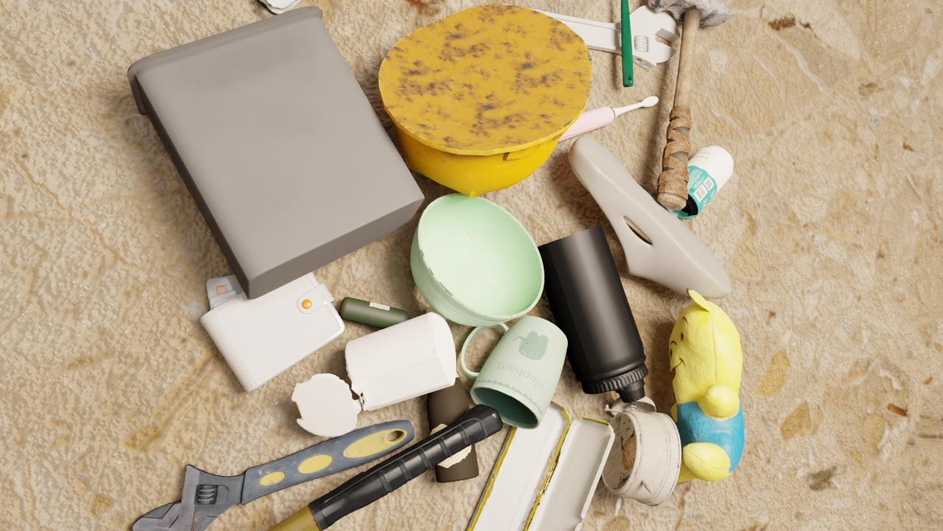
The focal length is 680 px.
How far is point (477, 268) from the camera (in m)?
0.683
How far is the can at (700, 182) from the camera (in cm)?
87.9
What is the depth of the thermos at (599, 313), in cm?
77.7
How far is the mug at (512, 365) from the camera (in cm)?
74.1
